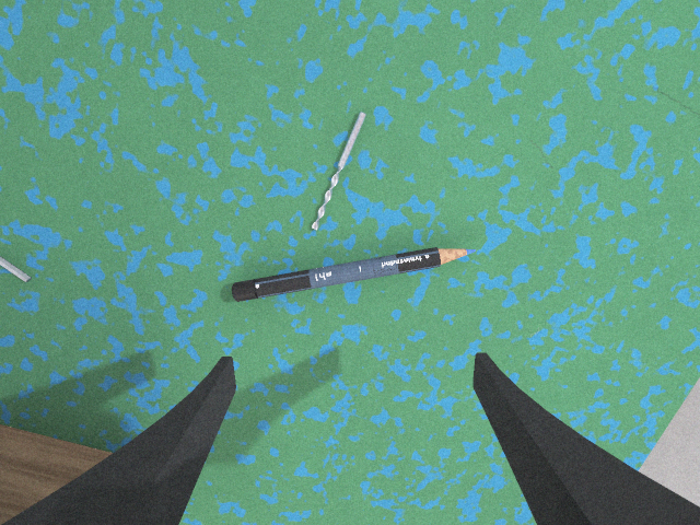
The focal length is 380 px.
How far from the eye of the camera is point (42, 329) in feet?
0.63

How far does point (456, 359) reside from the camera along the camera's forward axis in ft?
0.66

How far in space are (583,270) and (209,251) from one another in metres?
0.18

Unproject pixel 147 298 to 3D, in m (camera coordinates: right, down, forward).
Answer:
(-0.099, 0.017, 0.187)

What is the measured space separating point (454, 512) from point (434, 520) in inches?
0.50

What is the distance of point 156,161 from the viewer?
17.0 centimetres

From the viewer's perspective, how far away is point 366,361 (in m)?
0.20

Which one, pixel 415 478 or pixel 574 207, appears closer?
pixel 574 207

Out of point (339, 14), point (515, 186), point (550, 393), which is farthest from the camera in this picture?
point (550, 393)

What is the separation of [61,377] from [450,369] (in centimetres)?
20.1

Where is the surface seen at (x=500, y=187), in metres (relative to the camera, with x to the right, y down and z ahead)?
(0.069, -0.035, 0.177)

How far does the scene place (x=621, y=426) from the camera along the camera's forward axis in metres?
0.21

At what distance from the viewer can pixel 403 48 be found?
16.0 cm

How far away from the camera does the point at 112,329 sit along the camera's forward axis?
0.19 metres

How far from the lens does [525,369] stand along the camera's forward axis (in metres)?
0.20

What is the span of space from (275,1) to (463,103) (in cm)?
8.8

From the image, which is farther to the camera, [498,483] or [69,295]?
[498,483]
